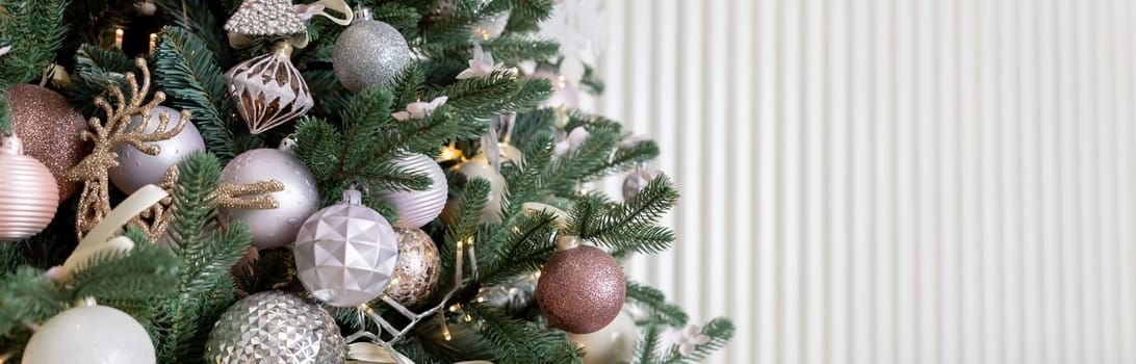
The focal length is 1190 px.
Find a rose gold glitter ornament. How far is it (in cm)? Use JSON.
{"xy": [49, 132], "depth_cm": 90.8}
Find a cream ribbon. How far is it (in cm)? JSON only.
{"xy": [109, 229], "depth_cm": 78.6}
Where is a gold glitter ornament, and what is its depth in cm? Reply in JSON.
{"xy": [115, 137], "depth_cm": 89.8}
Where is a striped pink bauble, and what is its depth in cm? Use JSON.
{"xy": [418, 200], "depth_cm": 101.5}
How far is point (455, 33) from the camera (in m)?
1.176
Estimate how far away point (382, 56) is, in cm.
99.2
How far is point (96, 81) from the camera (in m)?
0.943
